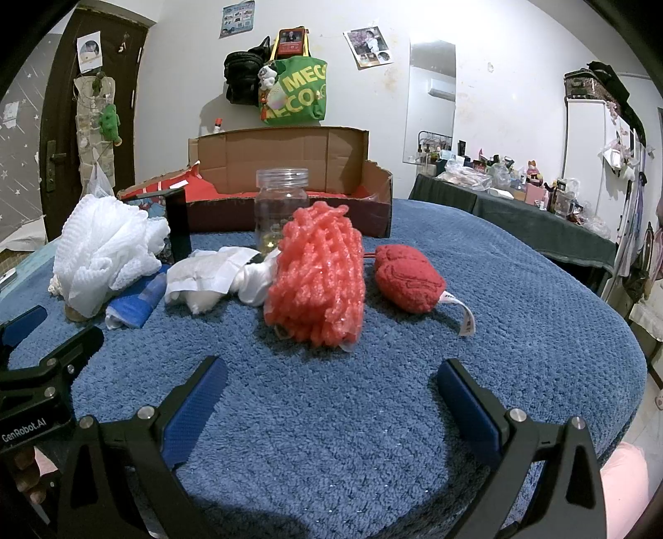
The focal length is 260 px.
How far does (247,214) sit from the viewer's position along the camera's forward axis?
0.826 feet

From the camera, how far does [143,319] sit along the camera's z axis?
0.123m

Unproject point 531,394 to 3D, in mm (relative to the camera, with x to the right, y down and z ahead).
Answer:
(102, 54, 91)

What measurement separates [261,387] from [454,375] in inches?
3.13

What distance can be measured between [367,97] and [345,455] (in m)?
1.490

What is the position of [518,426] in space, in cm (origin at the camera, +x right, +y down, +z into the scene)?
(5.8, 4.3, 5.4)

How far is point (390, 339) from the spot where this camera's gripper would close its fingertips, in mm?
31

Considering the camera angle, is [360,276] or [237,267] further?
[237,267]

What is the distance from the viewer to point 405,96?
1.068 m

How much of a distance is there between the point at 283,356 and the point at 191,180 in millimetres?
474

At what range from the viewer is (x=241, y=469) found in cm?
6.5

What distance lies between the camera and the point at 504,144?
1.146m

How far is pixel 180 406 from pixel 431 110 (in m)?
1.587

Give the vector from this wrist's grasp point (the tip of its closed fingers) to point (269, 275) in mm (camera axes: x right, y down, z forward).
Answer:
(-37, -44, 12)

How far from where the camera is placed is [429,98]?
1.062 metres

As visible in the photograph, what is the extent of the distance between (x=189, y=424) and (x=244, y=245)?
0.193m

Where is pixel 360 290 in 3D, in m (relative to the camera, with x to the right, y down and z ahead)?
(0.012, 0.001, 0.108)

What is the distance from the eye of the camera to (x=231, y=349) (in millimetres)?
116

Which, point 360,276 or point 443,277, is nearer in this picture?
point 360,276

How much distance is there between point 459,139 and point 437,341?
153.8cm

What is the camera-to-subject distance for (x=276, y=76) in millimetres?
882

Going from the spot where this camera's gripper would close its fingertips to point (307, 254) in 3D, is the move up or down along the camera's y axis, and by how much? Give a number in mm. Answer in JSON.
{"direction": "up", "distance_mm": 51}

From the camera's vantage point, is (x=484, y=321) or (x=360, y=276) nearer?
(x=360, y=276)

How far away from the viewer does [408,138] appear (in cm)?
119.5

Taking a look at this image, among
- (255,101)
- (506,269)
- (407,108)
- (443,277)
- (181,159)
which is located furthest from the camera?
(181,159)

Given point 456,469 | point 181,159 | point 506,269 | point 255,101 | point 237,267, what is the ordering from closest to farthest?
point 456,469 → point 237,267 → point 506,269 → point 255,101 → point 181,159

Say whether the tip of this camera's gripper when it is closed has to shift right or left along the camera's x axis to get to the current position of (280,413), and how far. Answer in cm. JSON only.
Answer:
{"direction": "left", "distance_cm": 2.1}
